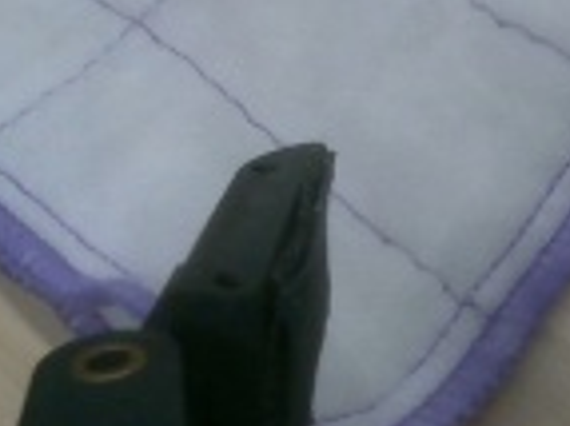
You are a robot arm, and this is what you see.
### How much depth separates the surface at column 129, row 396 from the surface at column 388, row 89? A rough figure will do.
Approximately 10 cm.

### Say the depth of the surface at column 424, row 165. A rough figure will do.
Approximately 16 cm.

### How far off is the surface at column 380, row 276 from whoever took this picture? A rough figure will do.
Approximately 15 cm.

